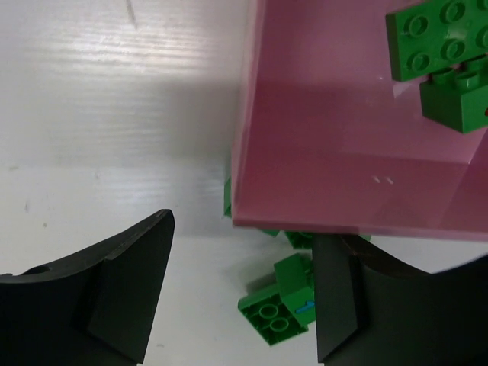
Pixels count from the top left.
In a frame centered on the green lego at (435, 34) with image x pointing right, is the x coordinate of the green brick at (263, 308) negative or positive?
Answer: negative
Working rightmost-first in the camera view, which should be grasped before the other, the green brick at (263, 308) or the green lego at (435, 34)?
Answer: the green lego
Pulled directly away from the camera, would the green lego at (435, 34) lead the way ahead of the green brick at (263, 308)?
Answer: no
